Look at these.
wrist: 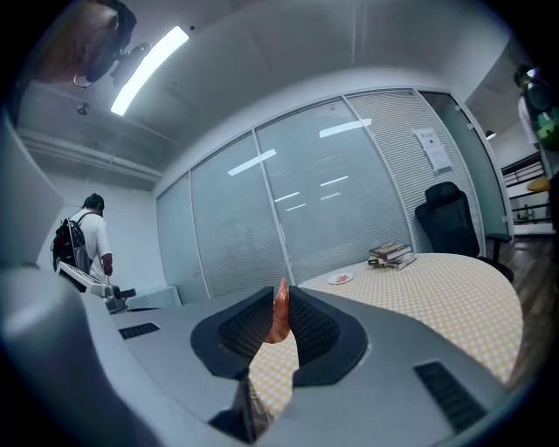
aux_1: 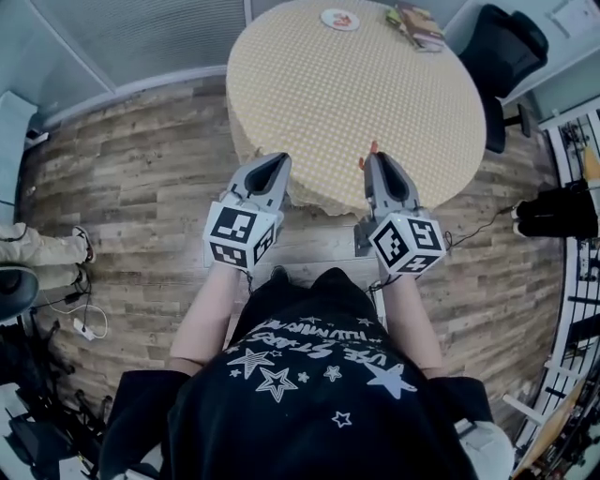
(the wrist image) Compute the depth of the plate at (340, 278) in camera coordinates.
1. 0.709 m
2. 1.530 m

1

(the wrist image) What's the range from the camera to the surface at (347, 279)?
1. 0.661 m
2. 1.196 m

1

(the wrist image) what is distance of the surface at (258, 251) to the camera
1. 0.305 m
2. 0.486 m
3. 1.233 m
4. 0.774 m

3

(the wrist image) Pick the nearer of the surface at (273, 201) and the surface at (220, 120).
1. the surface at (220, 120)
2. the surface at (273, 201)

2

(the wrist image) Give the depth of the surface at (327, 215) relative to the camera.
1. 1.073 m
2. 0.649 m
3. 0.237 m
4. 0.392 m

1

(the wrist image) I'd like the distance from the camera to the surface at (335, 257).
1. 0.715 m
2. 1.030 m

2

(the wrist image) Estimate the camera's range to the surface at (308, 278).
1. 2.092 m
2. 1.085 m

2

